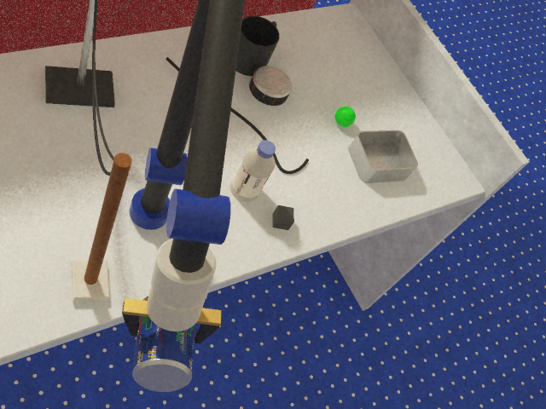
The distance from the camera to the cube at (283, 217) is 127 centimeters.
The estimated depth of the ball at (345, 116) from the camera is 145 centimeters.
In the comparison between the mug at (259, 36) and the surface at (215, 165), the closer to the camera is the surface at (215, 165).
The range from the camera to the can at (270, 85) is 142 centimeters.
